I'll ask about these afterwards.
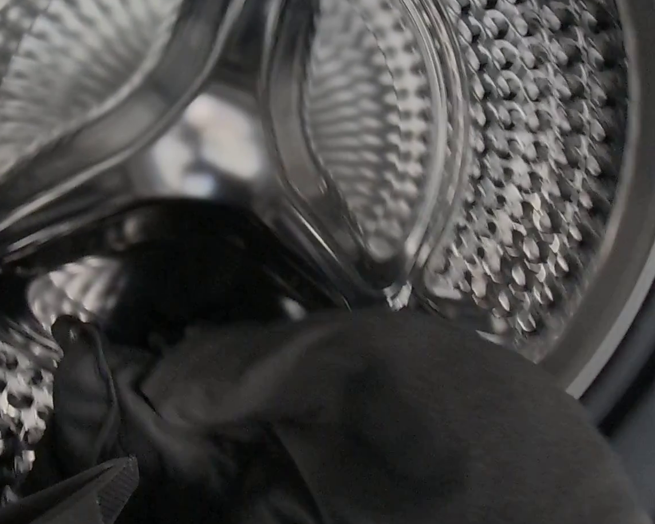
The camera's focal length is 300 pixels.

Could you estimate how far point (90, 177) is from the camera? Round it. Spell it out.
sixteen centimetres

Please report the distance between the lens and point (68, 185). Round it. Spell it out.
fifteen centimetres

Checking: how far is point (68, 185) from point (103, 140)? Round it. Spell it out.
four centimetres

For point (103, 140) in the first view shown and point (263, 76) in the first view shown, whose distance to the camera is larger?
point (263, 76) in the first view shown

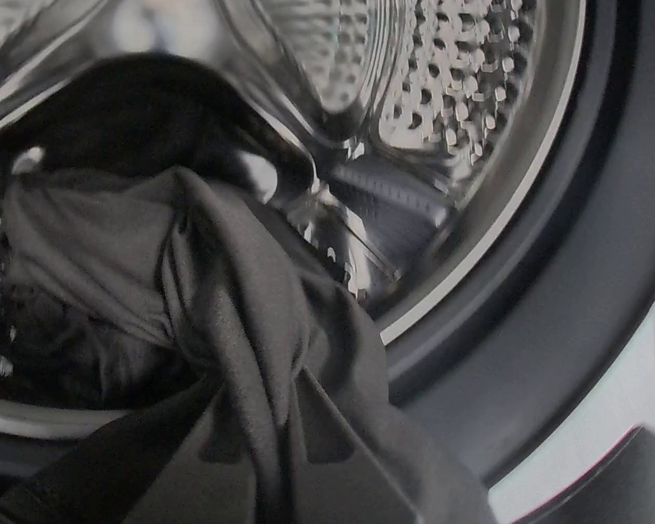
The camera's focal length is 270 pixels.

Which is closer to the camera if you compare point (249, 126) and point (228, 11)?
point (228, 11)

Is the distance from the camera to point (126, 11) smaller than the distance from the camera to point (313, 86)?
yes

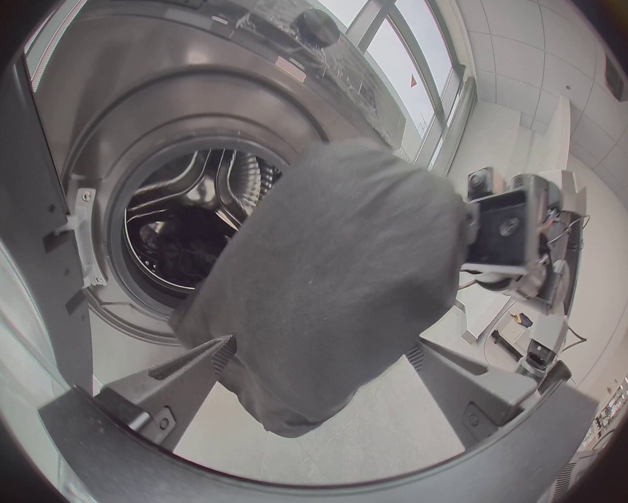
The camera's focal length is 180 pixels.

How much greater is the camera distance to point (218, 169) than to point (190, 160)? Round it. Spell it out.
five centimetres

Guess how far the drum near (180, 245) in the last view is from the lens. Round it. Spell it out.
thirty-five centimetres

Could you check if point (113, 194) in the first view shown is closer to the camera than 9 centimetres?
no

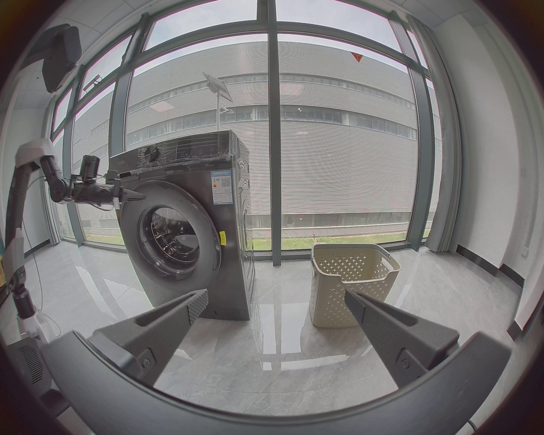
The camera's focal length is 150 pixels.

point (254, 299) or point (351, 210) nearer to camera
point (254, 299)

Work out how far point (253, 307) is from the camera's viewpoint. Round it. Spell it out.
seventy-three centimetres

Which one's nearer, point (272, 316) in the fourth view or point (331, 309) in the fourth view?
point (331, 309) in the fourth view

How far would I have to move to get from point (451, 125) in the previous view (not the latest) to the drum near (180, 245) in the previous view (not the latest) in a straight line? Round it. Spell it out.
two hundred sixty-nine centimetres

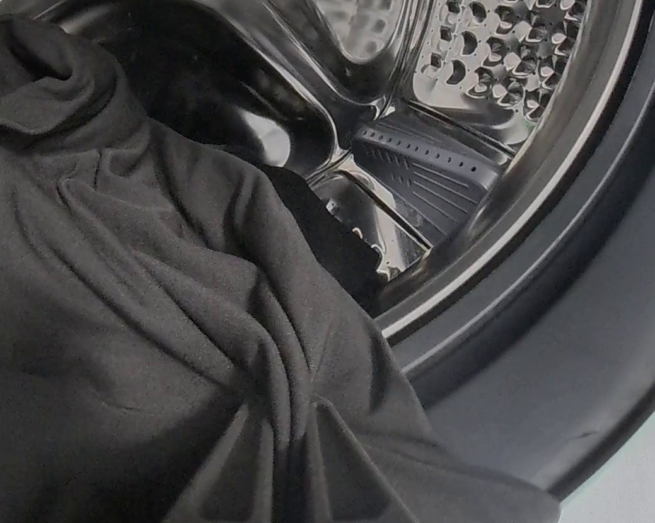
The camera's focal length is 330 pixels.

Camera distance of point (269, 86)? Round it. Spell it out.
twenty-five centimetres

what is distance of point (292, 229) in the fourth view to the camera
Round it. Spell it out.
one hundred seventeen centimetres

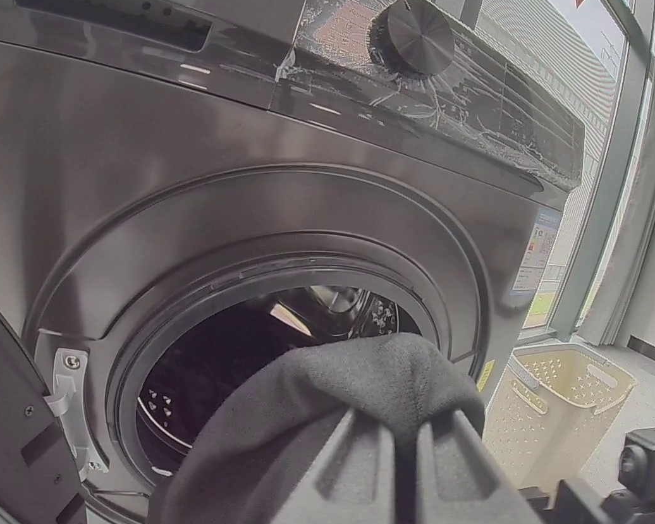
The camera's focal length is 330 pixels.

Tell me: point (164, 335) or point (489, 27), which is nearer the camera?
point (164, 335)

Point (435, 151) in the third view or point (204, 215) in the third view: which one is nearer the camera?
point (204, 215) in the third view

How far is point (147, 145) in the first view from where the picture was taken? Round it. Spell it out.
sixteen centimetres

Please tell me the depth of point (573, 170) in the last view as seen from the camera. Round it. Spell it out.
thirty centimetres

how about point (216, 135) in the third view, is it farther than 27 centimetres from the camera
no

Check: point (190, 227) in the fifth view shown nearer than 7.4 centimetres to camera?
no

